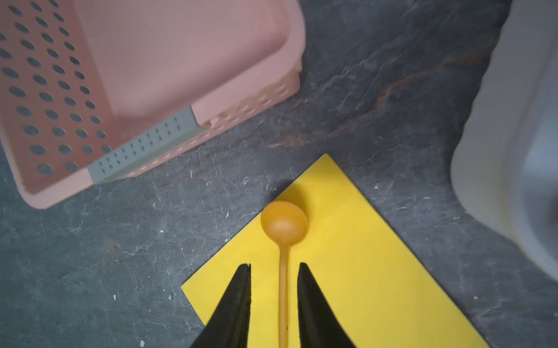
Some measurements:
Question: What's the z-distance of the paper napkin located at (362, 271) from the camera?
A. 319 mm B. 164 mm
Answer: B. 164 mm

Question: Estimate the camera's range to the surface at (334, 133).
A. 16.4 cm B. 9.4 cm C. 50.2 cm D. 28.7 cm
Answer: A. 16.4 cm

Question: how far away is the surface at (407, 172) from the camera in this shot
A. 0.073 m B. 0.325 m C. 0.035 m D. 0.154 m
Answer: D. 0.154 m

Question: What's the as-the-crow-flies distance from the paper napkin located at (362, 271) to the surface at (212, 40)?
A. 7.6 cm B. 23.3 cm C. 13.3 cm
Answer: B. 23.3 cm

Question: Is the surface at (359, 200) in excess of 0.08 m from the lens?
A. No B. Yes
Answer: B. Yes

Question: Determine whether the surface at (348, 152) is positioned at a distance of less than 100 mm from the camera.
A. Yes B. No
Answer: B. No

